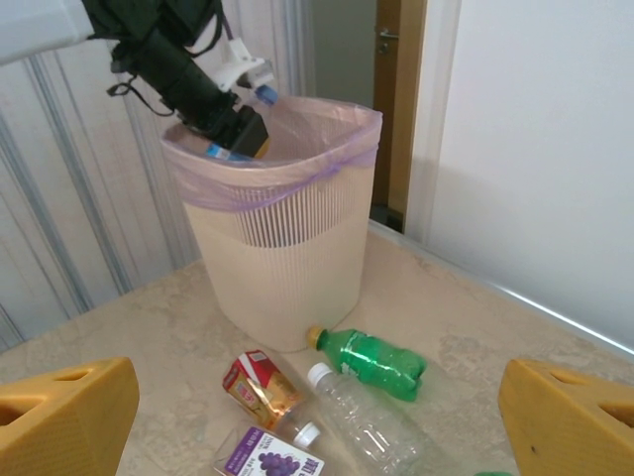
Tell me how far into the scene the surface at [110, 317] sits, measured from the camera.
65.4 cm
distance camera the surface at [47, 224]
63.9 cm
Which one is deeper in the image, the surface at [398, 158] or the surface at [557, 422]?
The surface at [398, 158]
What is the depth value of the surface at [339, 31]?
222.5 cm
Which one is deeper in the image, the surface at [596, 398] or the surface at [476, 160]?
The surface at [476, 160]
